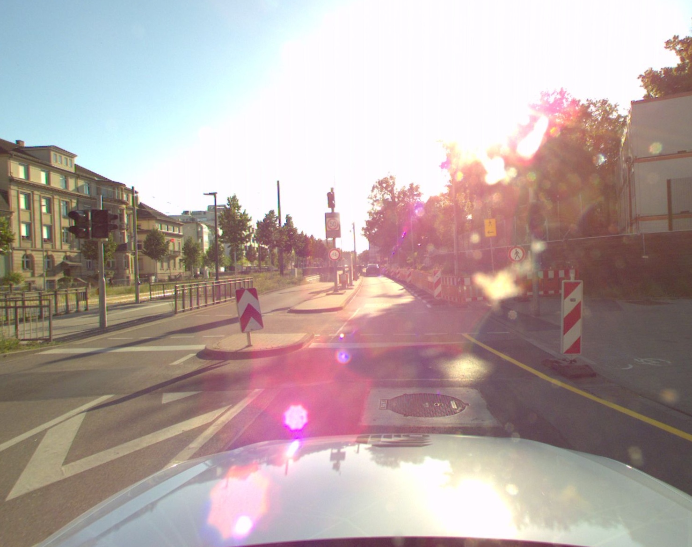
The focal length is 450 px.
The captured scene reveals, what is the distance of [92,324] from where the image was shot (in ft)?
45.6

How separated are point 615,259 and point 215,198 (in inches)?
622

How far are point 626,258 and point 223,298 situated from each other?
15863mm

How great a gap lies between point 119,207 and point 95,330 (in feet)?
232

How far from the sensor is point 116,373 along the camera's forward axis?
706 centimetres

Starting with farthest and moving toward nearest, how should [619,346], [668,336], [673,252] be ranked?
1. [673,252]
2. [668,336]
3. [619,346]

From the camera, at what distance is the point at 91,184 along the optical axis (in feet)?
237

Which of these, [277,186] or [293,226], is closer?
[277,186]

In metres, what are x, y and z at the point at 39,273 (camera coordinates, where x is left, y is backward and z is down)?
(38.23, -60.98, 0.00)

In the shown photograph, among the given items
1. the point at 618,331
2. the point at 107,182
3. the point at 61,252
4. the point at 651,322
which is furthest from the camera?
the point at 107,182

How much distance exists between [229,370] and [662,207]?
21594 millimetres

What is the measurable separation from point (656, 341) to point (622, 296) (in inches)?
272

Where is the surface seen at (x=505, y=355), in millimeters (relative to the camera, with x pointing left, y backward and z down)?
(-2631, -7259, 1326)

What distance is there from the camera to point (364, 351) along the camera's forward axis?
8.11 meters

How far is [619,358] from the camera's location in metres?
6.57

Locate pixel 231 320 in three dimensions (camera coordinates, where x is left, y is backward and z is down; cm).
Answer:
(329, -1376, 134)

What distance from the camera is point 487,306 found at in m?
15.0

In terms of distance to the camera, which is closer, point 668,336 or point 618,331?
point 668,336

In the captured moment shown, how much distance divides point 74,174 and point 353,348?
7243cm

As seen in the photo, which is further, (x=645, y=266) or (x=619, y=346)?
(x=645, y=266)

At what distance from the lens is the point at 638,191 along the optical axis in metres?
20.6

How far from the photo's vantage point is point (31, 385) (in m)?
6.58

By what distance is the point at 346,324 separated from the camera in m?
11.8
